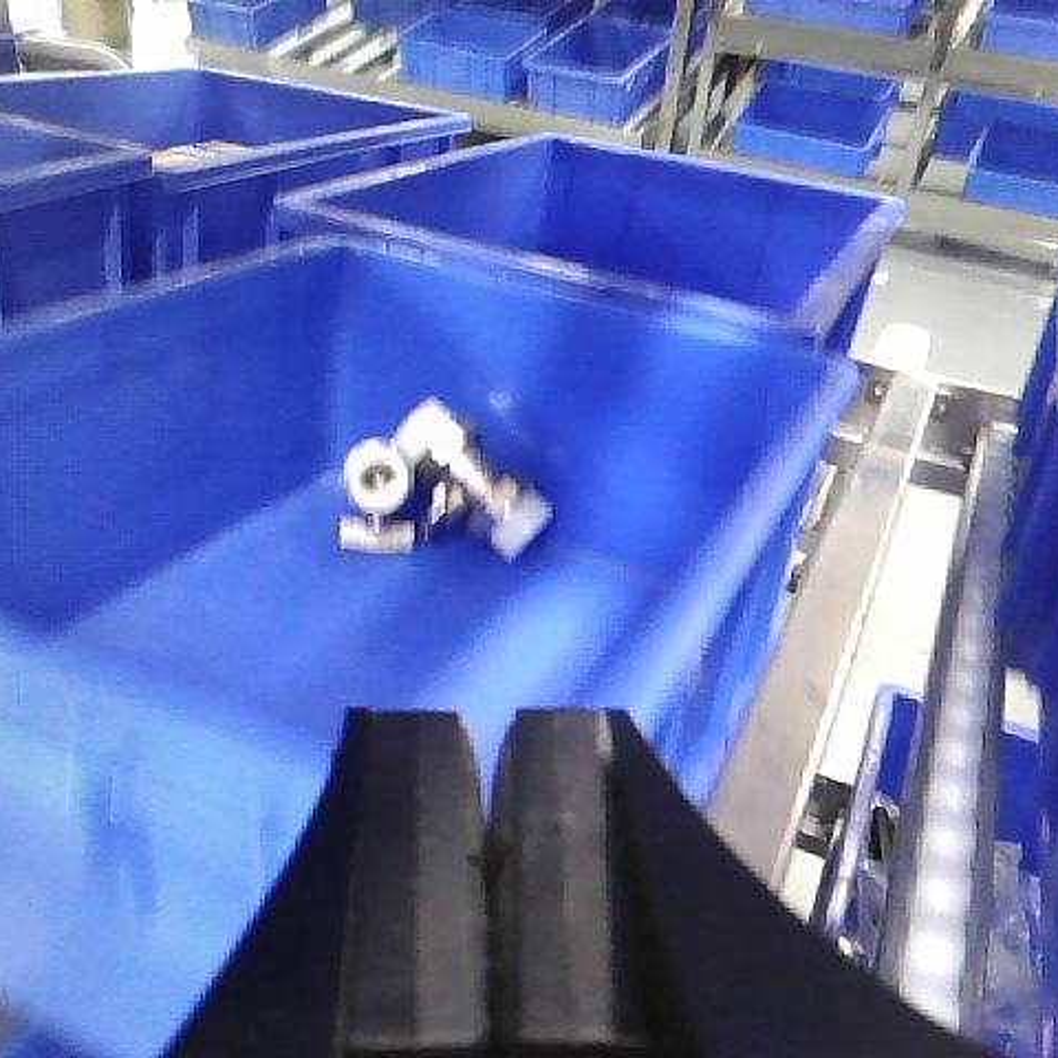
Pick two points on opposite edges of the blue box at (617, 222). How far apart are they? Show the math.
Physical span ≈ 34.6 cm
Endpoints: (377, 174), (869, 274)
Apparent span = √((869 − 377)² + (274 − 174)²) = 502 px
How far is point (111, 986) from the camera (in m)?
0.307
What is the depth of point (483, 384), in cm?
63.9
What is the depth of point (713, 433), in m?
0.591
